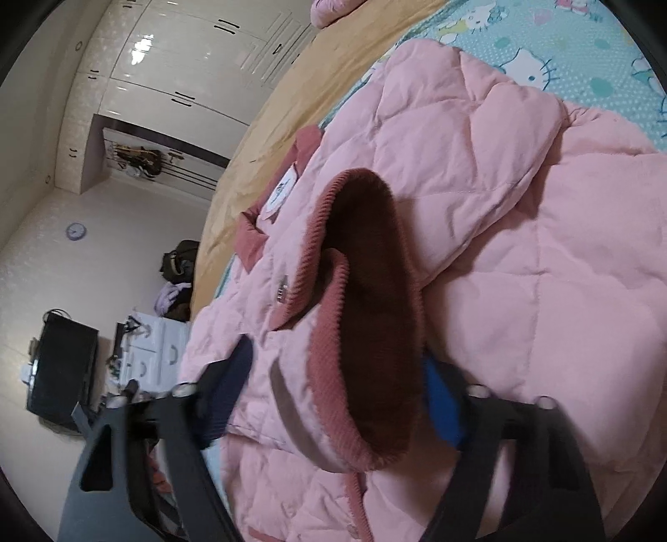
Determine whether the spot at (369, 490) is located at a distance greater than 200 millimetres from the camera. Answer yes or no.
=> no
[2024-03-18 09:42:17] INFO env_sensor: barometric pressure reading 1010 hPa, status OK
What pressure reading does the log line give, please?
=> 1010 hPa
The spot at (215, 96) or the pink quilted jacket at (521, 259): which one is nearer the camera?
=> the pink quilted jacket at (521, 259)
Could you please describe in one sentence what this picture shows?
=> A robot gripper is over a puffy pink jacket with darker pink ribbed trim, laid on a bed in a room with white cabinets, a dark screen and a small wall clock.
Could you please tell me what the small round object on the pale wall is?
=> A wall clock
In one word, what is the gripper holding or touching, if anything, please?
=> Jacket
